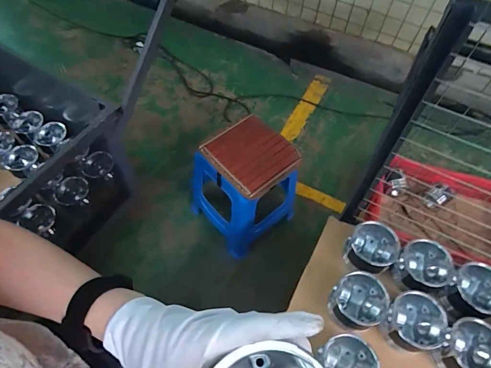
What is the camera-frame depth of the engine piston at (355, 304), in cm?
75.4
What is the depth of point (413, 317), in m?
0.690
